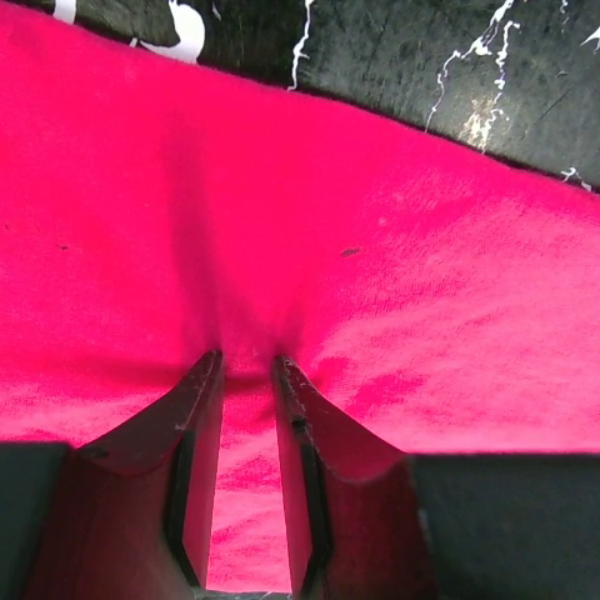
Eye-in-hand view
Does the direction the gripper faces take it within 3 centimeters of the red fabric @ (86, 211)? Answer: No.
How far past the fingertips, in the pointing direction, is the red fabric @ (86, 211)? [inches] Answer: 0.4 inches.
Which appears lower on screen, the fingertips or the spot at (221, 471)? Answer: The spot at (221, 471).
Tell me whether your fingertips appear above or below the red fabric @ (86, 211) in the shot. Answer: Below.
